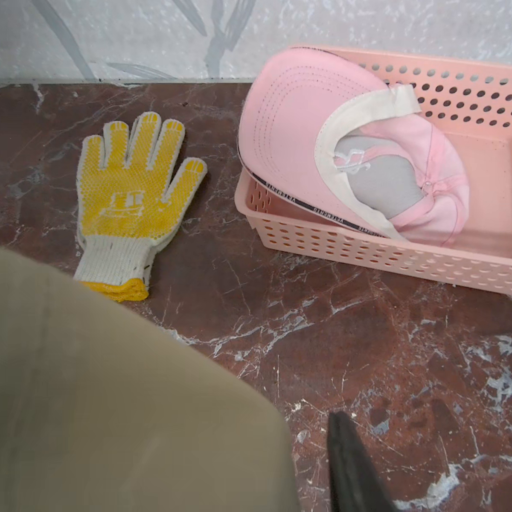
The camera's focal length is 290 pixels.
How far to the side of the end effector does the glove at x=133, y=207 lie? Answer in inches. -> Best guess: 7.6 inches to the left.
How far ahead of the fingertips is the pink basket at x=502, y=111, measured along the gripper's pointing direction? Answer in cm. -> The pink basket at x=502, y=111 is 30.7 centimetres ahead.
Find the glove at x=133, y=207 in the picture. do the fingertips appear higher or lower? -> In the picture, the fingertips appear lower than the glove at x=133, y=207.
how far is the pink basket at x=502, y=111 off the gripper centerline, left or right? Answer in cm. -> For the pink basket at x=502, y=111: 23.3 centimetres to the right.
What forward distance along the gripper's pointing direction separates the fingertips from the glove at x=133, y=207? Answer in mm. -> 257 millimetres forward.
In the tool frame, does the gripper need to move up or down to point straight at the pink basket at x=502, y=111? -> To aim directly at the pink basket at x=502, y=111, the end effector must shift, in its own frame, up.
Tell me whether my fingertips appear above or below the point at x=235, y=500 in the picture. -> In the picture, the fingertips are above the point at x=235, y=500.
